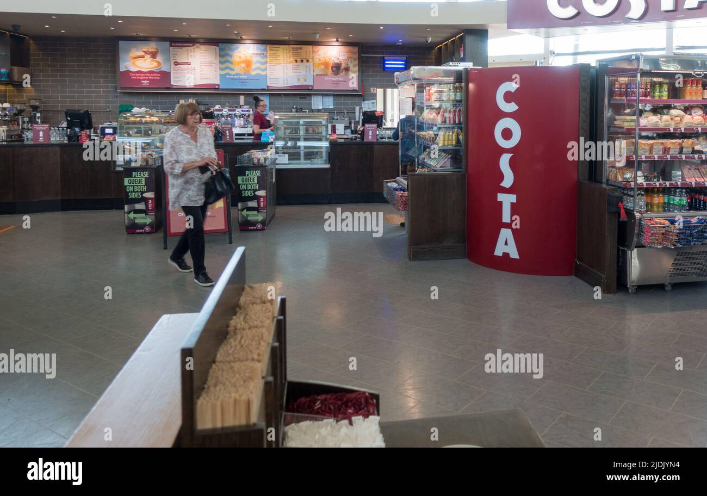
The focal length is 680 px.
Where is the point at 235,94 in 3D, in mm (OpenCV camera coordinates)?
(-2473, -3215, 14203)

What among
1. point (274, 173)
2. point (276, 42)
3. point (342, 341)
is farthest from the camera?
point (276, 42)

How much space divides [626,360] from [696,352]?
56 cm

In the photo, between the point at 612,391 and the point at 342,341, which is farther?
the point at 342,341

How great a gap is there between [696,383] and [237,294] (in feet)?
9.83

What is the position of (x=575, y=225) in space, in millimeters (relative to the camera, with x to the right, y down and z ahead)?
(2192, -217, 6672)

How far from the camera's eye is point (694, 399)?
386 cm

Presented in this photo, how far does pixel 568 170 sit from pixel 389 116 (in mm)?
9127

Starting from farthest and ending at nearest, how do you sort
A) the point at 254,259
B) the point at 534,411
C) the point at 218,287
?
the point at 254,259 → the point at 534,411 → the point at 218,287

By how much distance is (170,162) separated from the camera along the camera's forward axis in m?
6.20

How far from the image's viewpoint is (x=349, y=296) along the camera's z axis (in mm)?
6145

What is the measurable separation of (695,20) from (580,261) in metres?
3.36

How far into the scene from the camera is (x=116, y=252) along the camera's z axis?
8.03 meters

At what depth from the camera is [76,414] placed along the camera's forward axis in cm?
370

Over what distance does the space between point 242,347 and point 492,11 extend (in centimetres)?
1096

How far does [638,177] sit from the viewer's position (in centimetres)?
612

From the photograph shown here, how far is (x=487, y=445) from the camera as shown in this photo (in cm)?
241

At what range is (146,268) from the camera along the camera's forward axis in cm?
721

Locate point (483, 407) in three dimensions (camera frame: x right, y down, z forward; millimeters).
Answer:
(729, 894, 3799)

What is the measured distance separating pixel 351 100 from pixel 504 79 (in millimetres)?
8273

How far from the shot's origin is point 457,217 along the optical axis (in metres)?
7.48

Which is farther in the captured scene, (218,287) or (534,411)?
(534,411)

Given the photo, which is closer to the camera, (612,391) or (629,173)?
(612,391)
